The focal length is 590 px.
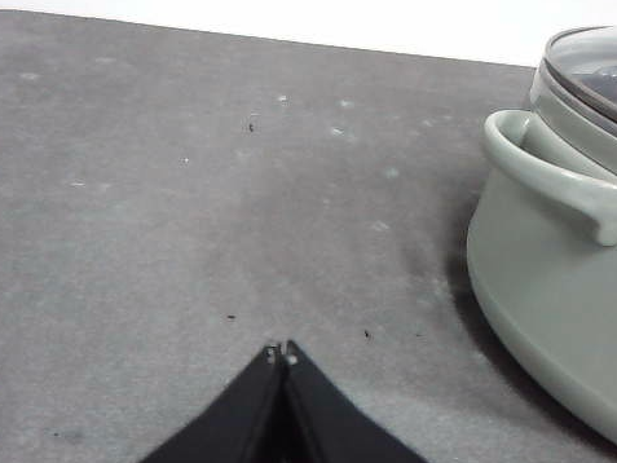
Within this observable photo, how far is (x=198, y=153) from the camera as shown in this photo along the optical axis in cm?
45.7

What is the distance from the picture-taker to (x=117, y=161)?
429 millimetres

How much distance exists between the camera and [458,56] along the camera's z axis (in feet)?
2.555

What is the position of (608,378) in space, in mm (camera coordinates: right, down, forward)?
(122, 60, 246)

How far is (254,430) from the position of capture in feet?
0.293

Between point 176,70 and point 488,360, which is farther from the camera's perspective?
point 176,70

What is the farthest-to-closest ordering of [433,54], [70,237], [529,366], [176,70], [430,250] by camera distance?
[433,54], [176,70], [430,250], [70,237], [529,366]

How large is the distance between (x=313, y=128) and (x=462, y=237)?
0.601 feet

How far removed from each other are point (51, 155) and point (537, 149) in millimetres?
328

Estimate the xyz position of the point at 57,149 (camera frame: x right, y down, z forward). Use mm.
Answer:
(-186, -61, 429)

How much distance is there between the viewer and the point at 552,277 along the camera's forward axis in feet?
0.847

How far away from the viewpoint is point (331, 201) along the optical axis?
1.395 ft

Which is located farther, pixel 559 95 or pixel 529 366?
pixel 529 366

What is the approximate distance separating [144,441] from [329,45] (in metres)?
0.606

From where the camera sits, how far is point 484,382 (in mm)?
297

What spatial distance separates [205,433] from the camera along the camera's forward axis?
3.45 inches

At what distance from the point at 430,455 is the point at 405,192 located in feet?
0.770

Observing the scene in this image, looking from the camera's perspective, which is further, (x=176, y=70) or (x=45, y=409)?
(x=176, y=70)

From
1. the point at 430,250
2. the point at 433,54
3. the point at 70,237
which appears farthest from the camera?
the point at 433,54

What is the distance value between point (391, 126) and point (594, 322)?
34.2 cm

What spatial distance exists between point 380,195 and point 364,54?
1.138 ft

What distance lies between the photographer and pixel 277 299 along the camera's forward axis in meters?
0.327

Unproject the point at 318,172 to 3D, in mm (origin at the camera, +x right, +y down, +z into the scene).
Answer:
(8, -46, 459)
